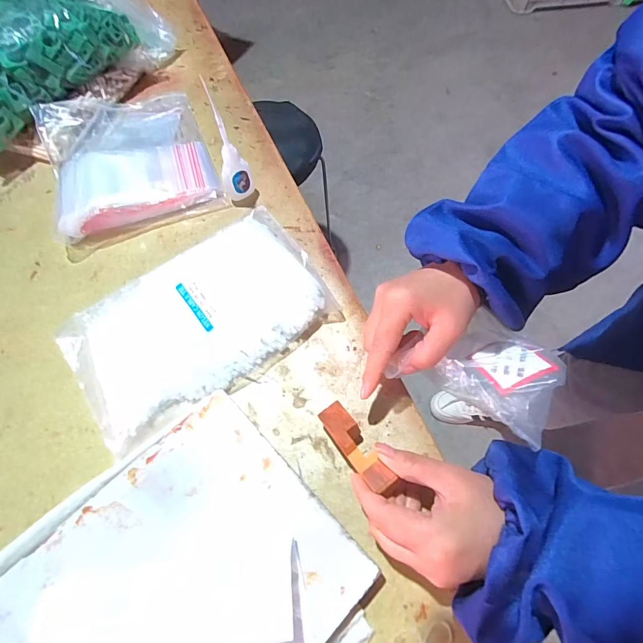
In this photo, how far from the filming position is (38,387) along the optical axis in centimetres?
35.1

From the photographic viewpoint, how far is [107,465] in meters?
0.31

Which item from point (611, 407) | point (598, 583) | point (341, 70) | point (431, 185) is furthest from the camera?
point (341, 70)

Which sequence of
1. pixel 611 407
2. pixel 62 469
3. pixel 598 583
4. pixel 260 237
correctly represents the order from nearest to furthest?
pixel 598 583 < pixel 62 469 < pixel 260 237 < pixel 611 407

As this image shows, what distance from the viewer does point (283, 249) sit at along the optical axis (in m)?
0.39

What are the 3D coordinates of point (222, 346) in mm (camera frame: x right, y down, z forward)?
(-91, 23, 349)

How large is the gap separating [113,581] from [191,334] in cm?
19.3

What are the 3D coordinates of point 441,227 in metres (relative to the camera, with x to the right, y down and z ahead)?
(0.093, -0.073, 0.292)

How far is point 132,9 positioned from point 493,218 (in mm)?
602

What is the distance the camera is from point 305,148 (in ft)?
2.85

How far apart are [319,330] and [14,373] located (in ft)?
0.96

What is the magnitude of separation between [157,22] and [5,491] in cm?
63.1

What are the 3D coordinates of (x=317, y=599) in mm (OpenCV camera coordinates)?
(-2, 182, 248)

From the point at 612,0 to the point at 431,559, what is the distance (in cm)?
257.4

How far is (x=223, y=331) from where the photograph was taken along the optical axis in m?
0.35

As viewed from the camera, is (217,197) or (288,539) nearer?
(288,539)

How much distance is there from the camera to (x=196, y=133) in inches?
19.51

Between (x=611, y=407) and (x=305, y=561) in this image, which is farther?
(x=611, y=407)

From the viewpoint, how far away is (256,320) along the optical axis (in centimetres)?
35.6

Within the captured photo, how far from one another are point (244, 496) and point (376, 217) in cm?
119.1

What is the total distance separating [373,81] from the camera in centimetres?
168.4

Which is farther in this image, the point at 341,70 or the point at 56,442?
the point at 341,70

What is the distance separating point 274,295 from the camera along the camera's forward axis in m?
0.37
